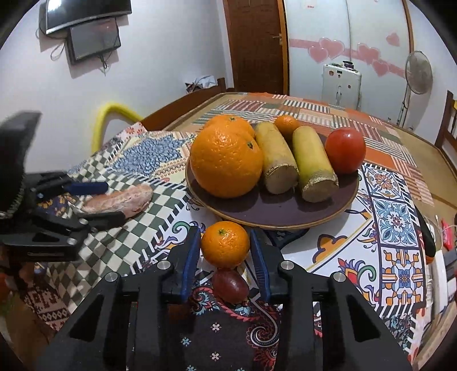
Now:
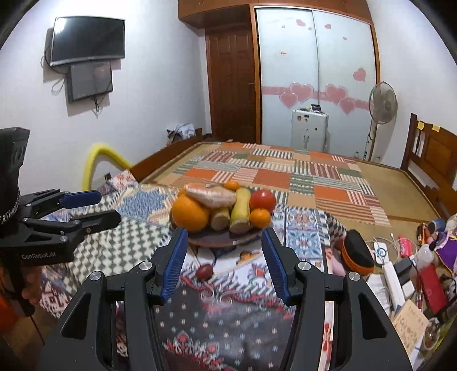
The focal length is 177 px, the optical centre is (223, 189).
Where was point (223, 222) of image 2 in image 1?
[288, 178]
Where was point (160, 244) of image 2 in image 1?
[171, 219]
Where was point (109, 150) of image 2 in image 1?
[120, 107]
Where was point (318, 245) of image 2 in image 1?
[411, 226]
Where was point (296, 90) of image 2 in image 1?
[325, 45]
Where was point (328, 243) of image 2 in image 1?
[418, 224]
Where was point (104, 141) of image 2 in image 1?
[114, 98]
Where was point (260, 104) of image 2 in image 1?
[287, 56]
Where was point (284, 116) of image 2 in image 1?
[314, 71]
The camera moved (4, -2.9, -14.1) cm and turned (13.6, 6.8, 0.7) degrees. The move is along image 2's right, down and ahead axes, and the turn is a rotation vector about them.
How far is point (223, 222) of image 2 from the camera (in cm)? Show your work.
Same point in image 1: (288, 178)
Lens distortion: small
With the camera's turn undone = (288, 178) rotated by (-13.6, -6.8, -0.7) degrees = (266, 219)
Disparity in x = 266 - 223 = 43 px
Pixels from centre = 266 - 223 = 43 px
Depth = (focal length * move right - pixels from centre * move ahead) / disparity = (177 * 4 - 43 * (-14.1)) / 43 = (708 - (-606.3)) / 43 = 1314.3 / 43 = 30.6 cm
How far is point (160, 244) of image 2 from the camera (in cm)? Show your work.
Same point in image 1: (171, 219)
Lens distortion: too large to triangulate
Estimated depth ≈ 29.1 cm
